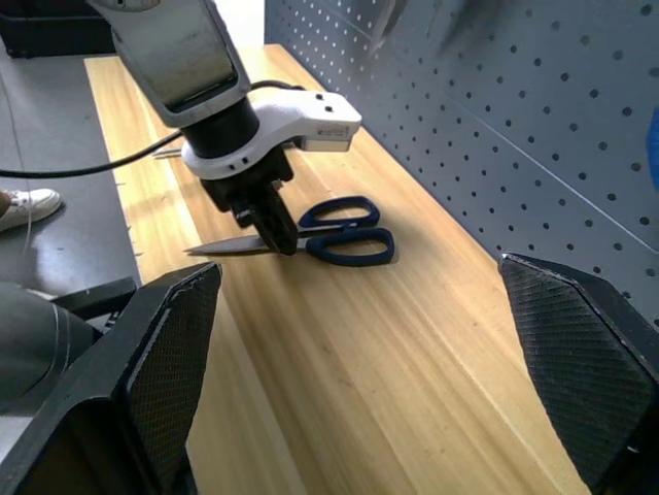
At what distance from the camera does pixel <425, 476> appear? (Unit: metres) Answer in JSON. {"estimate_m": 0.237}
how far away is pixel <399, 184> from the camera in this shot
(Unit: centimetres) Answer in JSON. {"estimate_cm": 44.0}
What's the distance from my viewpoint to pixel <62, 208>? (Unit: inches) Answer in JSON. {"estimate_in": 47.7}
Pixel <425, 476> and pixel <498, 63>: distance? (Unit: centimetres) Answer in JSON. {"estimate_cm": 29.7}
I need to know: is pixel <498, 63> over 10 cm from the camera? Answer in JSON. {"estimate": true}
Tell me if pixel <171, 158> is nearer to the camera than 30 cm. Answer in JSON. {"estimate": false}
